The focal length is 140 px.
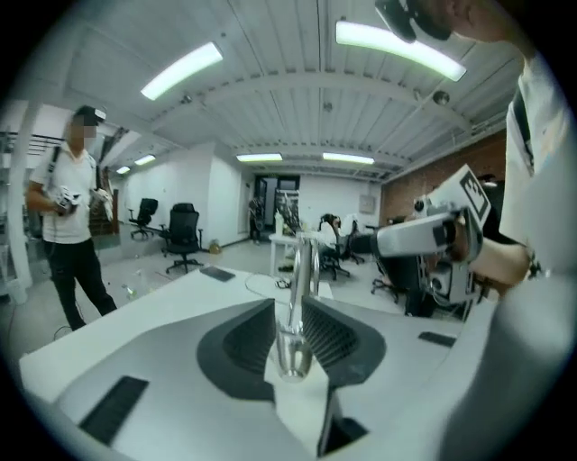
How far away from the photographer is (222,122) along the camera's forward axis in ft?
7.279

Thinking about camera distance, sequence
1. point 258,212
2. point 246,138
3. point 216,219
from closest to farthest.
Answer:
point 246,138, point 216,219, point 258,212

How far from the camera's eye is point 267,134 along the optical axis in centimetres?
277.4

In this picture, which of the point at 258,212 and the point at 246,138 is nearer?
the point at 246,138

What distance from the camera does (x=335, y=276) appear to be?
236.7 cm

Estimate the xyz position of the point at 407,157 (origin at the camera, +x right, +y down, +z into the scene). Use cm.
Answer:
(315.3, -195.4, 268.1)

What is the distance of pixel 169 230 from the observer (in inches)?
83.55

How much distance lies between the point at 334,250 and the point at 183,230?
111.90 inches

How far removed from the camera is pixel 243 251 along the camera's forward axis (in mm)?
3588

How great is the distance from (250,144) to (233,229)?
100.94 inches

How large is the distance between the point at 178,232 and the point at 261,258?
185.2 centimetres

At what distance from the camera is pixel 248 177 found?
459.3 cm

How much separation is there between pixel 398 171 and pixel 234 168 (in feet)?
16.272

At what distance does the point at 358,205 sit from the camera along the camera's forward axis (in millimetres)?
4473

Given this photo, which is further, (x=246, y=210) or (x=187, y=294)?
(x=246, y=210)

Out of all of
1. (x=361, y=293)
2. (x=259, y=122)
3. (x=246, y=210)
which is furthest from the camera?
(x=246, y=210)

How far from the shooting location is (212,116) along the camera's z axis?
6.426 ft

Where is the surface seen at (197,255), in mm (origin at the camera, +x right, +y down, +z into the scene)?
(-2180, 604, 2905)

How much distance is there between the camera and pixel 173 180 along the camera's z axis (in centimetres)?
297.4

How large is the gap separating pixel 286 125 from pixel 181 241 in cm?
305.3

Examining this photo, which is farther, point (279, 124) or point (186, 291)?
point (279, 124)

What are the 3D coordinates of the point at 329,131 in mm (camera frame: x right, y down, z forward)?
(863, -2097, 2433)

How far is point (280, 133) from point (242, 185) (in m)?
2.248
